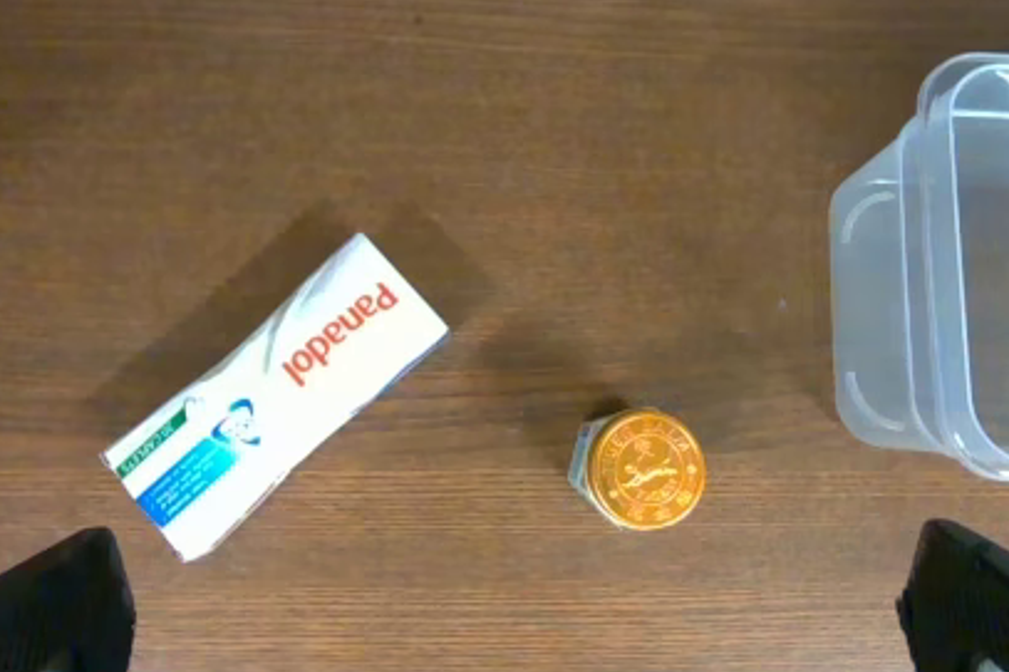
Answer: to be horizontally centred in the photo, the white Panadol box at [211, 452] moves right.
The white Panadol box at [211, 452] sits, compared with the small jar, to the left in the photo.
